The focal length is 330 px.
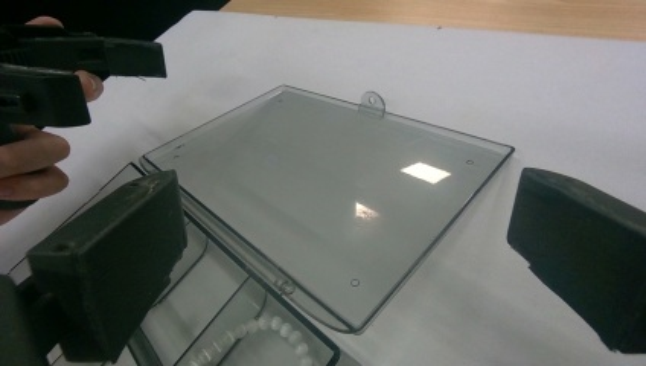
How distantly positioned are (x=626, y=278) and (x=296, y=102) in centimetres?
23.1

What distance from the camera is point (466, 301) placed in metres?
0.136

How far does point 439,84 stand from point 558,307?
146mm

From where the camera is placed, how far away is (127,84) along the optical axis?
41.4 cm

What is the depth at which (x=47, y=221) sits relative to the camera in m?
0.287

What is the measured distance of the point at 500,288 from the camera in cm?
13.4

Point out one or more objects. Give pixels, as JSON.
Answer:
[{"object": "white bead string", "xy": [276, 322]}]

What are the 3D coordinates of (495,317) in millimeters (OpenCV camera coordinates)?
(68, 52, 129)

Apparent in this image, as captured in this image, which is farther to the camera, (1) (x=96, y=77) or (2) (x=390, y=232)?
(1) (x=96, y=77)

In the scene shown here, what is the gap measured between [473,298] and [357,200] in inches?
2.96

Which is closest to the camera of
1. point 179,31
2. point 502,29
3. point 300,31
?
point 502,29

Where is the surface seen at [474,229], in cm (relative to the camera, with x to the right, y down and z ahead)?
(7.1, 2.1, 15.2)

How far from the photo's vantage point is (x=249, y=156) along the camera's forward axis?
0.793ft

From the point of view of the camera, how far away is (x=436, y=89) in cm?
21.5

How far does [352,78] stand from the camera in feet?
0.836

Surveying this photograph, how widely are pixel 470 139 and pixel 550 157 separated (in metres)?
0.039

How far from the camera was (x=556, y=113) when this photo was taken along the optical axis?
0.172 meters

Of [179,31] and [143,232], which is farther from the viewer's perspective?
[179,31]
